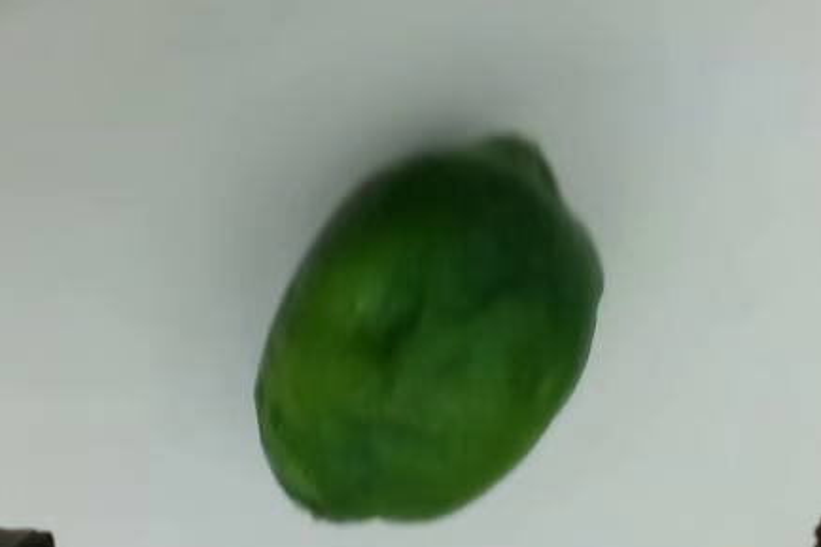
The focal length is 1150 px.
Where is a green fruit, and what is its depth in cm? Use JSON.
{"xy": [426, 347], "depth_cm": 20.6}
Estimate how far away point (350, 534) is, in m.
0.26
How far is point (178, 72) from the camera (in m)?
0.26
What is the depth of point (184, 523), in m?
0.27
